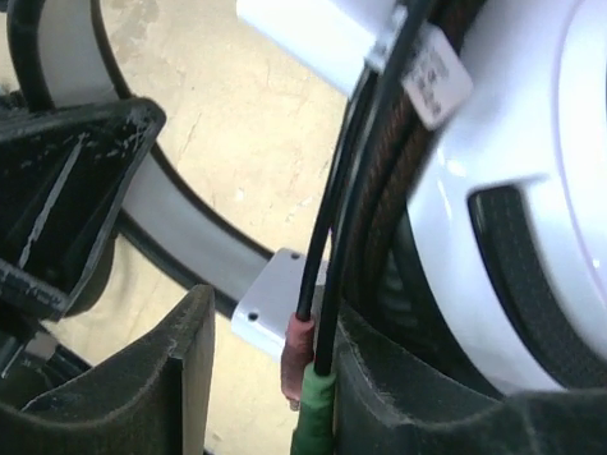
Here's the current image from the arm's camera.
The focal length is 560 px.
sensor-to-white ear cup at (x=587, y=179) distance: 109 mm
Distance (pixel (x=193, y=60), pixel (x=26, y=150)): 231 mm
